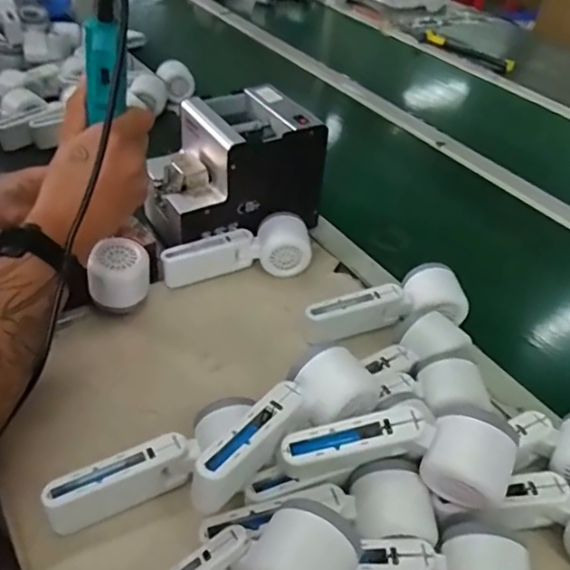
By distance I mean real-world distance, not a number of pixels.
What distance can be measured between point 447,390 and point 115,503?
0.285 meters

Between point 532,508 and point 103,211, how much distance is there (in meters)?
0.409

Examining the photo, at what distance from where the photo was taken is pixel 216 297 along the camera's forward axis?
2.010ft

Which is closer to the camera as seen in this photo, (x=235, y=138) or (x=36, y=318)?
(x=36, y=318)

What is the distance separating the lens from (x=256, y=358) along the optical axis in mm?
564

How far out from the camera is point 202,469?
1.138 ft

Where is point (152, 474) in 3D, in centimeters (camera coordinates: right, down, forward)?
(-9.7, 13.9, 41.8)

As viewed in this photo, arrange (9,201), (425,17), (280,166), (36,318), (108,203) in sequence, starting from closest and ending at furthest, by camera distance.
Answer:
(36,318), (108,203), (9,201), (280,166), (425,17)

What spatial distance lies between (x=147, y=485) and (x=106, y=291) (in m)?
0.190

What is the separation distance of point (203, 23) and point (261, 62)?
0.615ft

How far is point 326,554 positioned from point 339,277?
36.3 cm

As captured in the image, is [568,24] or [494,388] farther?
[568,24]

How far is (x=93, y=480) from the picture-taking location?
40.0 cm

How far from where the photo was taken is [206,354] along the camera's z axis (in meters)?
0.542

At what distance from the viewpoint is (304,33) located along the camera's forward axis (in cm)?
147.9

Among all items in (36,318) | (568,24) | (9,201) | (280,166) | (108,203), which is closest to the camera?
(36,318)

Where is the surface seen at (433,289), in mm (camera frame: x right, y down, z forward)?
(151, 4, 578)

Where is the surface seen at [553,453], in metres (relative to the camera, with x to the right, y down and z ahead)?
(0.216, 0.136, 0.458)

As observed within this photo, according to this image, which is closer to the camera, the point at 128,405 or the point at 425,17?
the point at 128,405

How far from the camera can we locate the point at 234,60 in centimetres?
141.1

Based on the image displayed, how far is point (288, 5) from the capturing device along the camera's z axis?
4.656 ft

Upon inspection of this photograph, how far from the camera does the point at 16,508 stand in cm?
41.4

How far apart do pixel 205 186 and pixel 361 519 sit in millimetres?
371
